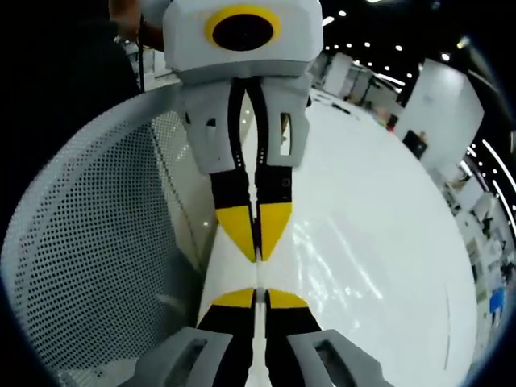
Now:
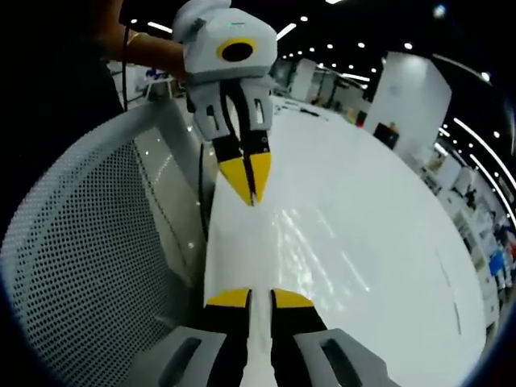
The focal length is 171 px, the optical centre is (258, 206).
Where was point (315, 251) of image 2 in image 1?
[327, 260]
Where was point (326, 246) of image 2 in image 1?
[338, 256]
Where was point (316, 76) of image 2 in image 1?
[351, 73]
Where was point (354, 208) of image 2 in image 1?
[373, 219]
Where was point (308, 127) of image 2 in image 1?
[338, 125]
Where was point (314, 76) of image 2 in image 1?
[349, 72]
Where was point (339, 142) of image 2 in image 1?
[367, 144]
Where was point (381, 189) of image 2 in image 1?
[403, 201]
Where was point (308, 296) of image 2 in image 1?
[310, 305]
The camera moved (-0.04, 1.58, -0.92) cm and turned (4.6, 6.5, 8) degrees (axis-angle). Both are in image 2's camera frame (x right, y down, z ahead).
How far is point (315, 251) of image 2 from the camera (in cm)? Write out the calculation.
In image 1: (327, 260)
Lens distortion: too large to triangulate
Depth ≈ 22.8 cm
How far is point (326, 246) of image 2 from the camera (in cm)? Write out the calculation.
In image 1: (338, 256)
Lens distortion: too large to triangulate
Depth ≈ 23.8 cm
